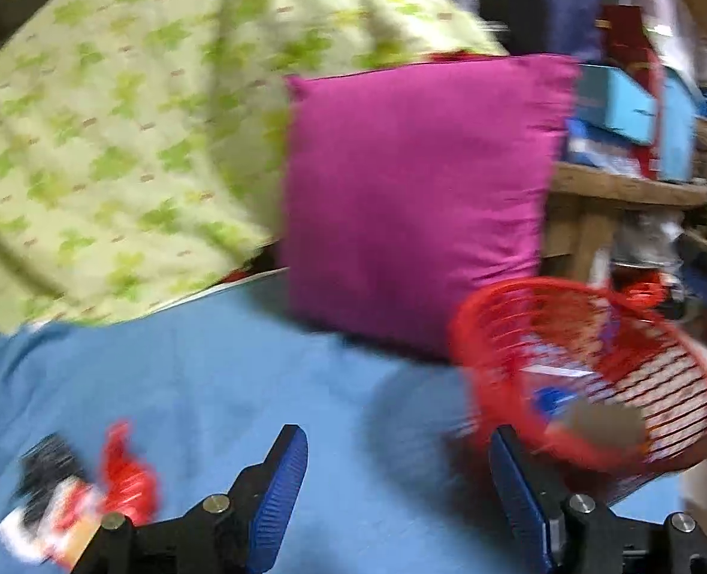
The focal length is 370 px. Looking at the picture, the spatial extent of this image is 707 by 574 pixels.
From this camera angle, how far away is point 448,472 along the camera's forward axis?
29.7 centimetres

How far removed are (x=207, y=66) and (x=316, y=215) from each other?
73.2 cm

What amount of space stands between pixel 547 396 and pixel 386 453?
0.16m

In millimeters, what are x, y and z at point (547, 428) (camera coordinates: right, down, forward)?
(108, 77, 173)

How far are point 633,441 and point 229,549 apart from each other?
0.22m

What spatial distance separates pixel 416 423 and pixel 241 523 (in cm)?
32.0

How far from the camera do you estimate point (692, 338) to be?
1.03 meters

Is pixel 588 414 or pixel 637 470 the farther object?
pixel 588 414

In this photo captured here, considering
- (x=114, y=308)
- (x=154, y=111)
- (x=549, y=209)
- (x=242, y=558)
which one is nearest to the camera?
(x=242, y=558)

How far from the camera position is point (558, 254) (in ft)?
1.84

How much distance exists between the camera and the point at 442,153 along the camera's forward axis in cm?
34.5

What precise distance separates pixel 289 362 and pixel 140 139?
0.78 metres

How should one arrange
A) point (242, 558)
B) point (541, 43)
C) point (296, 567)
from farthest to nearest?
point (541, 43) → point (296, 567) → point (242, 558)

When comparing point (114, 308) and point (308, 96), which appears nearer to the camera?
point (308, 96)

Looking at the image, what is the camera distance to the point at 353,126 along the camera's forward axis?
1.322 ft

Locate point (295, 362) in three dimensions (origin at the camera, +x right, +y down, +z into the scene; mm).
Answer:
(-76, 95, 460)

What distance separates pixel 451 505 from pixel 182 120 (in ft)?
3.35

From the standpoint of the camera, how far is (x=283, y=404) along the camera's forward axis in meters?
0.39

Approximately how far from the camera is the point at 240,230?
881mm

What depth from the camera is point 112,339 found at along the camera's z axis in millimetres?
588

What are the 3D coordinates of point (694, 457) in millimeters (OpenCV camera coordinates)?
(206, 96, 132)

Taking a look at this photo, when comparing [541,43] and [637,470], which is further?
[541,43]

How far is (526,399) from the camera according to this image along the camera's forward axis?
0.974 feet
